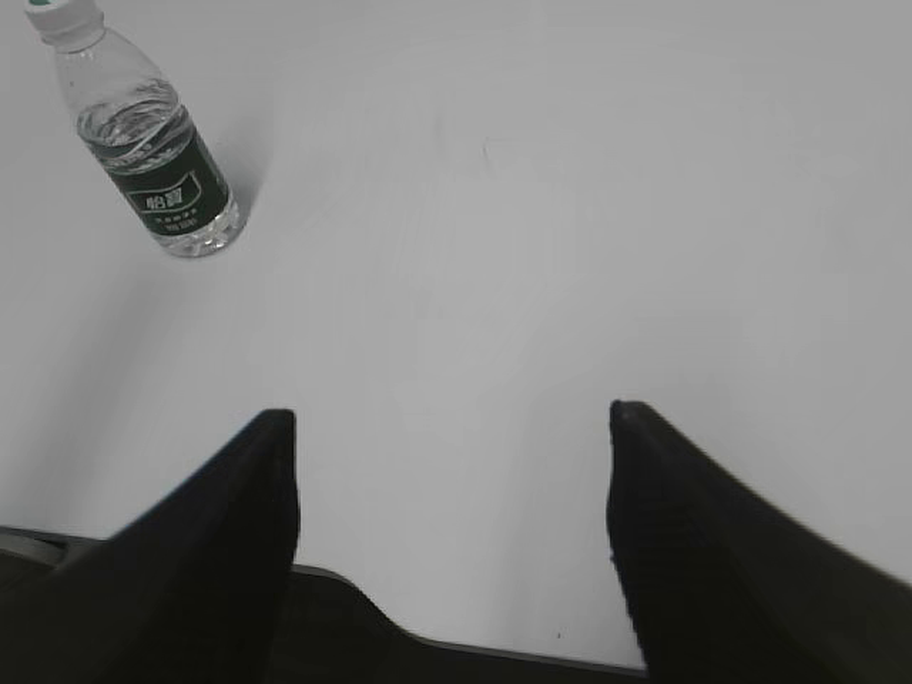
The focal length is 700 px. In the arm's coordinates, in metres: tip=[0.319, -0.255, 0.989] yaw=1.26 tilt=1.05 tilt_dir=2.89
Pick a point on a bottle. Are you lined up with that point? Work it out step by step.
Bottle: pixel (128, 113)
Where the gripper would land if lowered straight down: (492, 676)
Gap right in the image ≈ -0.175 m
Gap up in the image ≈ 0.254 m
Image right, in the arm's axes = (cos(yaw), sin(yaw)) = (cos(1.26), sin(1.26)) = (0.306, 0.952)
Image up, in the arm's axes = (-sin(yaw), cos(yaw)) = (-0.952, 0.306)
Move = gap right × image right + gap up × image up = -0.175 × (0.306, 0.952) + 0.254 × (-0.952, 0.306) = (-0.295, -0.089) m
Goal = tip + move = (0.319, -0.255) + (-0.295, -0.089) = (0.024, -0.344) m
Distance to move = √((-0.295)² + (-0.089)²) = 0.308 m
Lined up (within 0.02 m)? 0.308 ≥ 0.02, so no
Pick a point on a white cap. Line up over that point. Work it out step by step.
White cap: pixel (71, 24)
Where the gripper would land if lowered straight down: (492, 676)
Gap right in the image ≈ -0.190 m
Gap up in the image ≈ 0.271 m
Image right, in the arm's axes = (cos(yaw), sin(yaw)) = (cos(1.26), sin(1.26)) = (0.306, 0.952)
Image up, in the arm's axes = (-sin(yaw), cos(yaw)) = (-0.952, 0.306)
Move = gap right × image right + gap up × image up = -0.190 × (0.306, 0.952) + 0.271 × (-0.952, 0.306) = (-0.316, -0.098) m
Goal = tip + move = (0.319, -0.255) + (-0.316, -0.098) = (0.003, -0.353) m
Distance to move = √((-0.316)² + (-0.098)²) = 0.331 m
Already lined up (within 0.02 m)? 0.331 ≥ 0.02, so no
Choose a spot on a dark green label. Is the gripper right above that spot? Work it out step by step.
Dark green label: pixel (178, 195)
Where the gripper would land if lowered straight down: (492, 676)
Gap right in the image ≈ -0.172 m
Gap up in the image ≈ 0.250 m
Image right, in the arm's axes = (cos(yaw), sin(yaw)) = (cos(1.26), sin(1.26)) = (0.306, 0.952)
Image up, in the arm's axes = (-sin(yaw), cos(yaw)) = (-0.952, 0.306)
Move = gap right × image right + gap up × image up = -0.172 × (0.306, 0.952) + 0.250 × (-0.952, 0.306) = (-0.291, -0.087) m
Goal = tip + move = (0.319, -0.255) + (-0.291, -0.087) = (0.028, -0.342) m
Distance to move = √((-0.291)² + (-0.087)²) = 0.304 m
Lined up (within 0.02 m)? 0.304 ≥ 0.02, so no
